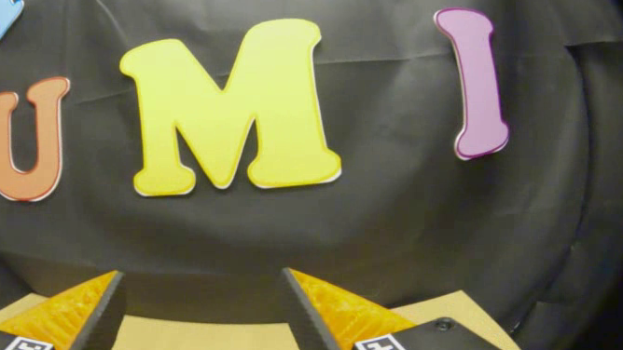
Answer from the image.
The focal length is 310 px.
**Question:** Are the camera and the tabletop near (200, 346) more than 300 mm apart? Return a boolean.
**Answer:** True

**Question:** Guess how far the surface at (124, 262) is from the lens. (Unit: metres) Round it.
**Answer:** 0.51 m.

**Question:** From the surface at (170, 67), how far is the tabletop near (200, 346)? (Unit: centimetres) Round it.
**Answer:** 65 cm.

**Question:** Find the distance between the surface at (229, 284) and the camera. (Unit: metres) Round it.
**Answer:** 0.54 m.

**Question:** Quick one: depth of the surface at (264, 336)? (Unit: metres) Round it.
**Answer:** 0.56 m.

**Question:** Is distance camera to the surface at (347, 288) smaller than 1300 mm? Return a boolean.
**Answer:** True

